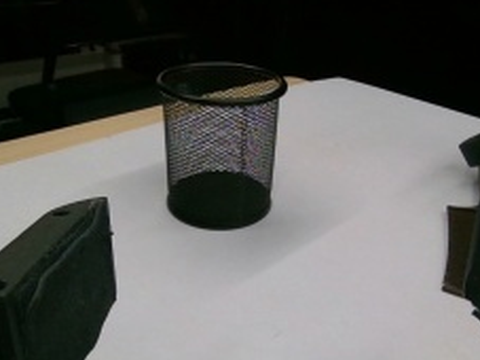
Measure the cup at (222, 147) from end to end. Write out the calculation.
Actual size ~ 12.7 cm
Edges: (222, 62), (222, 227)
Apparent size = 227 - 62 = 165 px
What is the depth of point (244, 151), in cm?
31.0
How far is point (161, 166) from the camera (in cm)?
42.1
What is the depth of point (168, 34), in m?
1.17
